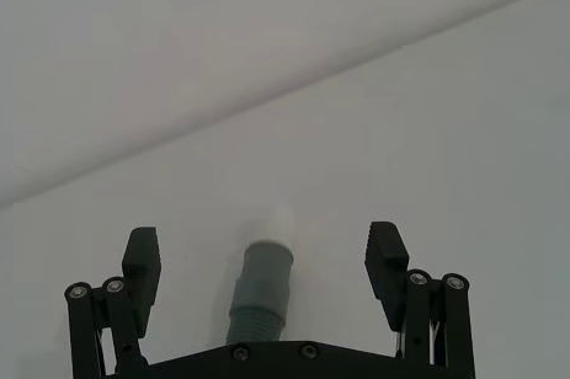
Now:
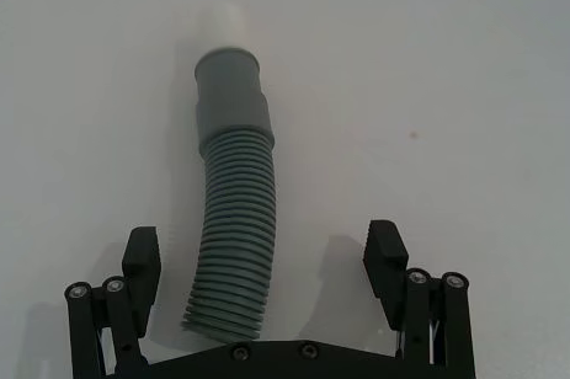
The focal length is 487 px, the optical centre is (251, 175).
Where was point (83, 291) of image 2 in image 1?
on the gripper
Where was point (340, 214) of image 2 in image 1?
out of view
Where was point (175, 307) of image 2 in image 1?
out of view
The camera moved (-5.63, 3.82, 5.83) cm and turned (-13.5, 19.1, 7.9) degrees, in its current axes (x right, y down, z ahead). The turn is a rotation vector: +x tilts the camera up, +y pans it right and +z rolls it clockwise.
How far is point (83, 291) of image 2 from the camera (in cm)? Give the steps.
Same point in image 1: it moves with the camera, so can't triangulate
Estimated depth ≈ 15.0 cm
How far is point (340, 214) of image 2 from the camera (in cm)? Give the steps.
Same point in image 1: out of view, so can't triangulate
Estimated depth ≈ 18.7 cm
